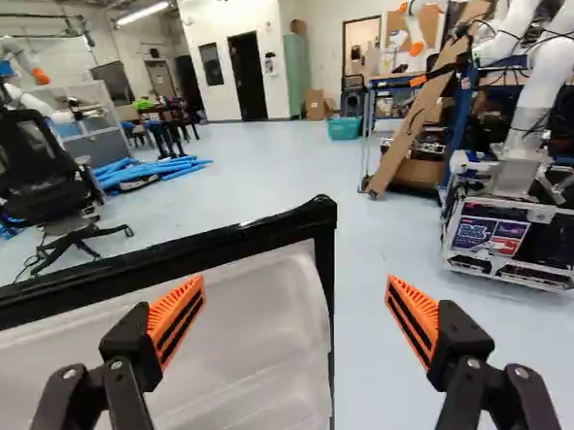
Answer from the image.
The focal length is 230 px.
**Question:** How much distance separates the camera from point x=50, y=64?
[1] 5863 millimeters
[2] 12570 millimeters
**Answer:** [1] 5863 millimeters

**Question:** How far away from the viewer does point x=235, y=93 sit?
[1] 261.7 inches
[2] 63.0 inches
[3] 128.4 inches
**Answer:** [1] 261.7 inches

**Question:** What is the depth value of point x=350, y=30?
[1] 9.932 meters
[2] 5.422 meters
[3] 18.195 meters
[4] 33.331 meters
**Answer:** [2] 5.422 meters

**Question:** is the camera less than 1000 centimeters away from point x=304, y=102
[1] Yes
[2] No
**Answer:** [1] Yes

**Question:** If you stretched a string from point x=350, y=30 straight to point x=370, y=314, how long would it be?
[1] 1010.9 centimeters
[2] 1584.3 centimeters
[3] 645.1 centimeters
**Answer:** [3] 645.1 centimeters

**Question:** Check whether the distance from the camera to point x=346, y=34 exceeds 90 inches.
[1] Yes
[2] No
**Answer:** [1] Yes

